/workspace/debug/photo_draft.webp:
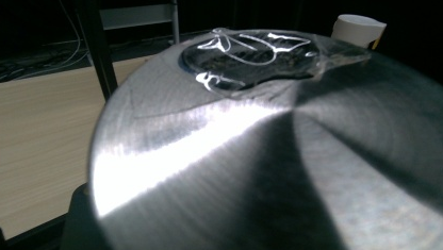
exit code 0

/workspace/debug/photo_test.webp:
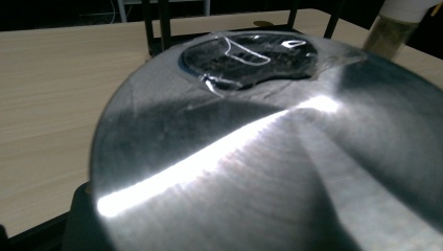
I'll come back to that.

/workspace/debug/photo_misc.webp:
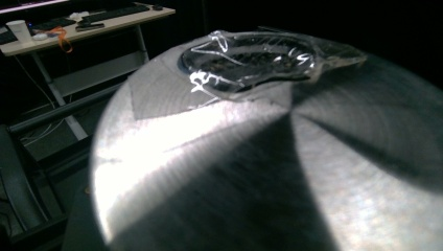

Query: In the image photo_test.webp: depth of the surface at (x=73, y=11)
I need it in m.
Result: The surface at (x=73, y=11) sits about 1.9 meters away.
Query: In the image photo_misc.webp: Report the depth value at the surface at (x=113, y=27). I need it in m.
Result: Maybe 1.4 meters.
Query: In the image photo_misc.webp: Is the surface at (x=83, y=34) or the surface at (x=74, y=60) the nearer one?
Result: Should be the surface at (x=83, y=34).
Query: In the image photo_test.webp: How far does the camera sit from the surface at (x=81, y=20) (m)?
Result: 2.0 meters from the camera.
